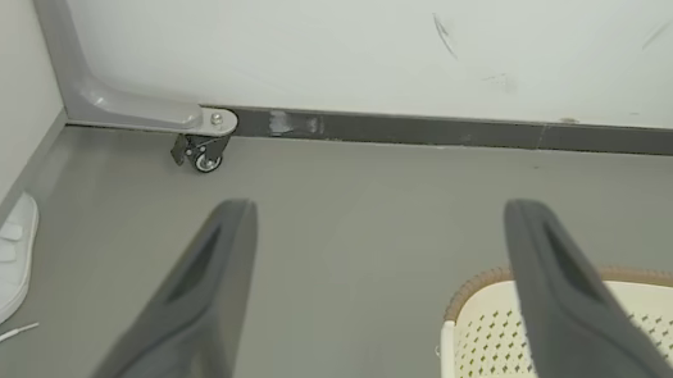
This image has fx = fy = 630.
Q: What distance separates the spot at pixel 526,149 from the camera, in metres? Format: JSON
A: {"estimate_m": 0.854}
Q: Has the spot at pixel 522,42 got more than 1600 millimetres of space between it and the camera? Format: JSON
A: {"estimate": false}
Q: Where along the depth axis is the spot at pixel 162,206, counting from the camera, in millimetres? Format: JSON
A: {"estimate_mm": 778}
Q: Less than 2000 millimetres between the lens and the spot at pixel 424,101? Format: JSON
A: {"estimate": true}
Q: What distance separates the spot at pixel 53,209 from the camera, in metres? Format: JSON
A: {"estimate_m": 0.775}
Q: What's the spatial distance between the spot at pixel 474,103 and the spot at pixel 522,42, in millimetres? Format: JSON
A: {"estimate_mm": 107}
